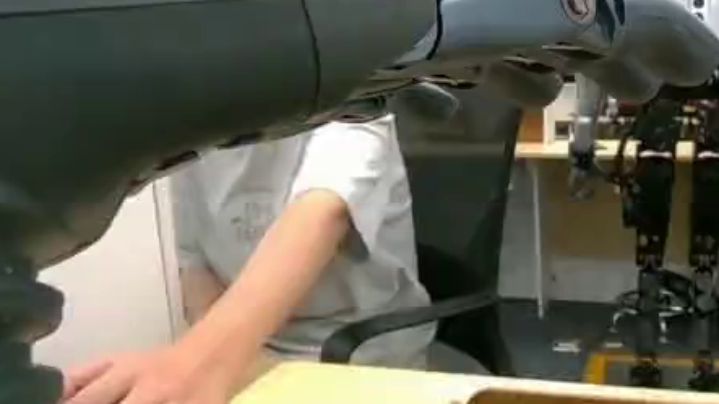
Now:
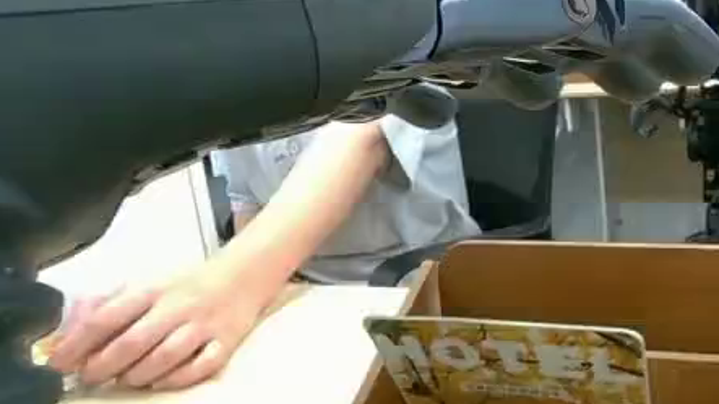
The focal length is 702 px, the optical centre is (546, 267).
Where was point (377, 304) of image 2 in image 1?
[342, 382]
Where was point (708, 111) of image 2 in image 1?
[643, 179]
